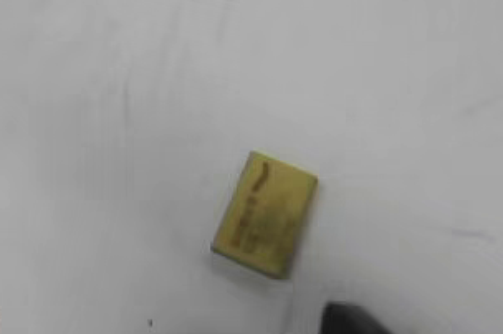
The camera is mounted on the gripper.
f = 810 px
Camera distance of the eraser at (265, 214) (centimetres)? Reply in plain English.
Seen from the camera, the eraser at (265, 214) lies at a depth of 23.1 centimetres.

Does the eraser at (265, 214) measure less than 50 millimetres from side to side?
Yep

